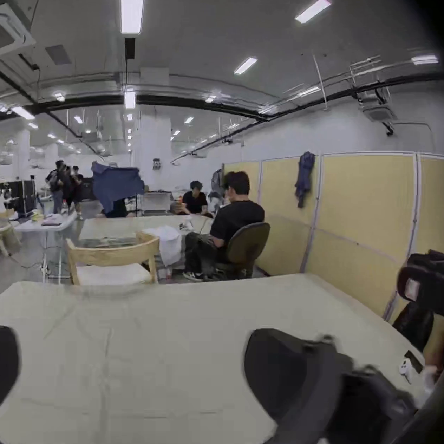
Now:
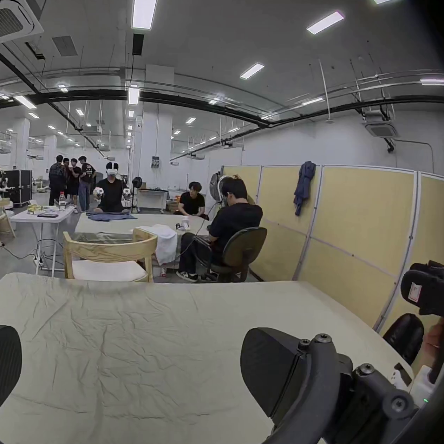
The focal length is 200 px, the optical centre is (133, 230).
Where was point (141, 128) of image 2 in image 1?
[140, 131]
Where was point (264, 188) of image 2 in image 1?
[265, 182]
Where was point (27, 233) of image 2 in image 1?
[33, 243]
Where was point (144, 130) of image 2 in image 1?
[144, 133]
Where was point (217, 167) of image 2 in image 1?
[218, 165]
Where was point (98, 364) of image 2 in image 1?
[102, 367]
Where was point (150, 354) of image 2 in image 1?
[154, 355]
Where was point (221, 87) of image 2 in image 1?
[217, 84]
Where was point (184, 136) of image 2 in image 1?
[184, 136]
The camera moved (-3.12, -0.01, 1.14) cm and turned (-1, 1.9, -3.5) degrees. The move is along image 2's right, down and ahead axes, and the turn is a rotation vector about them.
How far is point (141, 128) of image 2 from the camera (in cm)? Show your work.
Match in image 1: (140, 131)
Lens distortion: too large to triangulate
Depth by eye ~ 603.3 cm
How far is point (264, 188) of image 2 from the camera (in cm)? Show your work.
Match in image 1: (265, 182)
Lens distortion: too large to triangulate
Depth by eye ~ 209.0 cm
